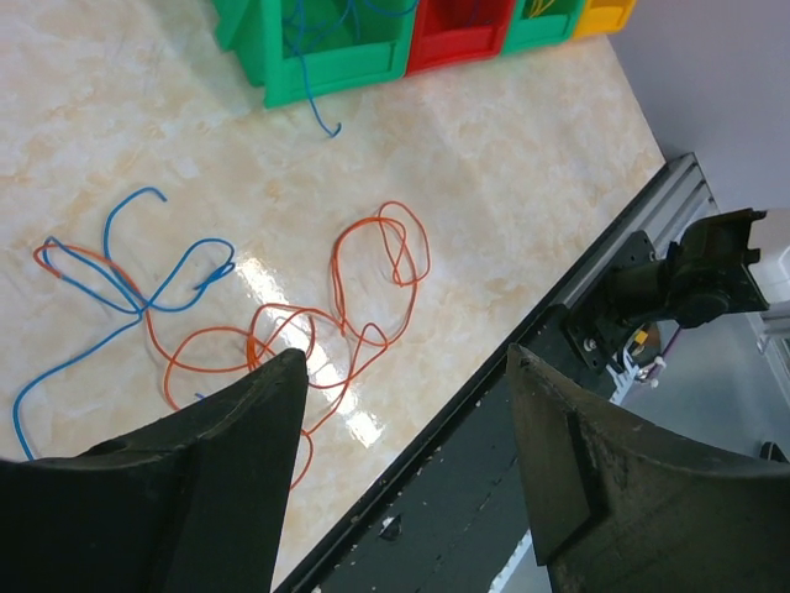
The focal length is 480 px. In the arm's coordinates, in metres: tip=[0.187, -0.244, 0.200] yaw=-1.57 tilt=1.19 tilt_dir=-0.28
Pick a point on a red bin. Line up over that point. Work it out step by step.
Red bin: at (457, 31)
Where the gripper would land: (243, 384)
Offset right in the image ≈ 0.135 m
Offset up in the image ≈ 0.284 m
Image right, in the arm's axes = (cos(yaw), sin(yaw)) = (cos(-1.57), sin(-1.57)) = (0.001, -1.000)
Image up, in the arm's axes = (-sin(yaw), cos(yaw)) = (1.000, 0.001)
Move = offset right × image right + offset up × image up = 0.135 × (0.001, -1.000) + 0.284 × (1.000, 0.001) = (0.284, -0.135) m
Target = tip + move = (0.187, -0.244) + (0.284, -0.135) = (0.471, -0.379) m
Length of the move = √(0.284² + (-0.135)²) = 0.314 m
Lined up before moving (within 0.02 m)? 0.314 ≥ 0.02, so no
